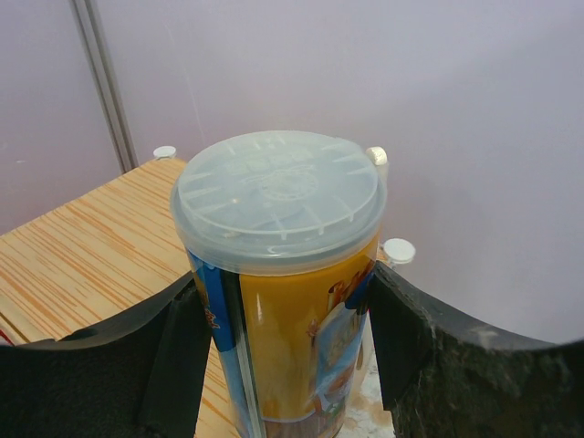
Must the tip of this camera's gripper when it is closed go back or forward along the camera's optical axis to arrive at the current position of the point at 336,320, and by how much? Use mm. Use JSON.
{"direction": "back", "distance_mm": 34}

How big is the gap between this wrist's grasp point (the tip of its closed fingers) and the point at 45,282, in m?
0.347

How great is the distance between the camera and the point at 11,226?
2.106 feet

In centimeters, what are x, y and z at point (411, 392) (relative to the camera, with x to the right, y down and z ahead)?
(3.0, 4.3, 9.0)

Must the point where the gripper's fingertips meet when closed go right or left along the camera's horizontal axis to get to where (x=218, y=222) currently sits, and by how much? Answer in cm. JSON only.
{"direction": "left", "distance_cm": 1.9}

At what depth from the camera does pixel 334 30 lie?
43.4cm

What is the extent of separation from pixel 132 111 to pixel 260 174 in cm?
70.6

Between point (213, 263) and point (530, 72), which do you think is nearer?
point (213, 263)

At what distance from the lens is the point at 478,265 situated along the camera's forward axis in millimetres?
511

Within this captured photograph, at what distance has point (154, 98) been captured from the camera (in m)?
0.653

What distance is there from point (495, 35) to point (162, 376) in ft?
1.406

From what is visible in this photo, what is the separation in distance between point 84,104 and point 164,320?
2.425 feet

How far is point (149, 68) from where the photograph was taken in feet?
2.037

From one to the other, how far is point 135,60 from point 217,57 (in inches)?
7.55

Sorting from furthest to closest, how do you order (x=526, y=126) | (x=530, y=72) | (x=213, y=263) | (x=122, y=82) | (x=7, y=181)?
(x=122, y=82) → (x=7, y=181) → (x=526, y=126) → (x=530, y=72) → (x=213, y=263)

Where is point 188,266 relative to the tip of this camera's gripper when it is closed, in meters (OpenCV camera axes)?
(-0.117, 0.030, 0.246)

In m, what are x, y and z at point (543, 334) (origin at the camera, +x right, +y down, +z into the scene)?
(0.366, 0.164, 0.521)

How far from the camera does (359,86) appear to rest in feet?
1.497

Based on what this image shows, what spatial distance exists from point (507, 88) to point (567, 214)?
0.168 metres

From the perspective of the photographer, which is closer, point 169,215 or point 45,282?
point 45,282

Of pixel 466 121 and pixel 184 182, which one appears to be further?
pixel 466 121

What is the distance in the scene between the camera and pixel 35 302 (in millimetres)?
352

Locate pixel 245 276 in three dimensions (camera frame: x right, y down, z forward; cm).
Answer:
(-1.3, 1.4, 9.4)

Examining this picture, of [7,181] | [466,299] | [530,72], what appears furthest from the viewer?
[7,181]

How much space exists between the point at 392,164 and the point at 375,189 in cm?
40.7

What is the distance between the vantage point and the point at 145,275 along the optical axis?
38.5 centimetres

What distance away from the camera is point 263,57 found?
50.0 centimetres
